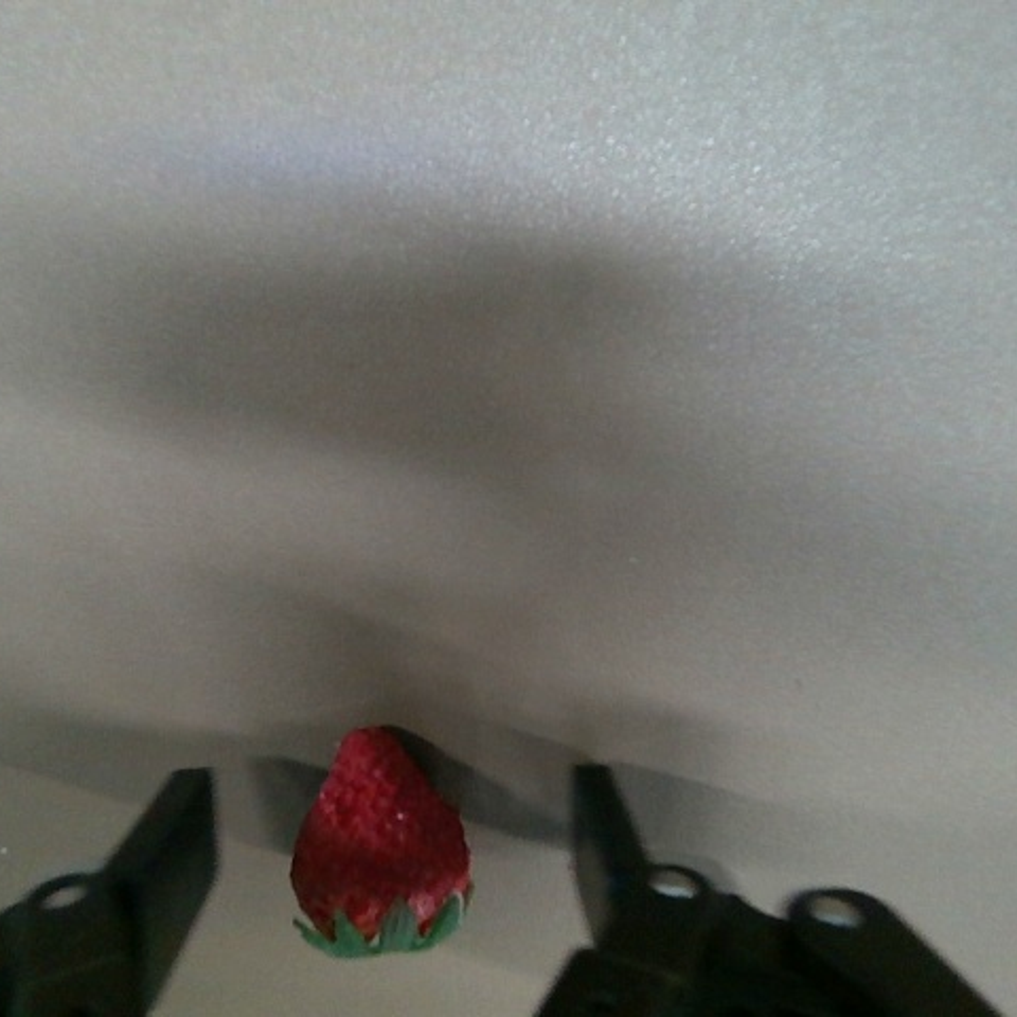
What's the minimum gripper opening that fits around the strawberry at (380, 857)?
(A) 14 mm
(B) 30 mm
B
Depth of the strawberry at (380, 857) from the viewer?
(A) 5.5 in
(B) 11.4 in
A
